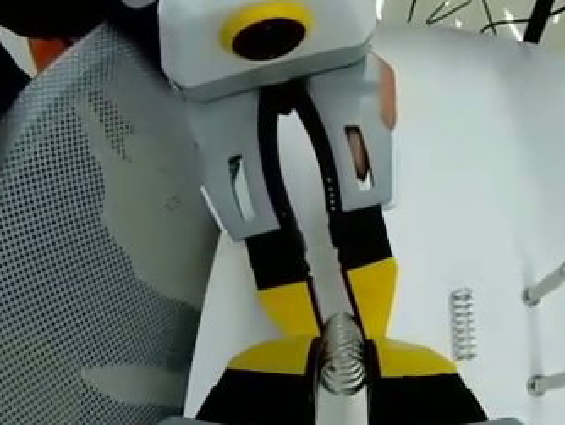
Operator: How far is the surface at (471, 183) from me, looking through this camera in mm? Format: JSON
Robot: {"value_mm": 290}
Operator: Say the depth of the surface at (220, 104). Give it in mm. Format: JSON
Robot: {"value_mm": 143}
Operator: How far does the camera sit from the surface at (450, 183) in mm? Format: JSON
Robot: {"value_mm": 292}
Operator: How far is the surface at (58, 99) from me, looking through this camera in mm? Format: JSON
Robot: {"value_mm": 185}
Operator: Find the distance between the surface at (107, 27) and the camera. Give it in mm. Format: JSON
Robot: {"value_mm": 203}
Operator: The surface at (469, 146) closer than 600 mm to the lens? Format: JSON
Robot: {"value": true}
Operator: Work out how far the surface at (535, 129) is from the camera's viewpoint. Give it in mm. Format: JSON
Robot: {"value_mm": 315}
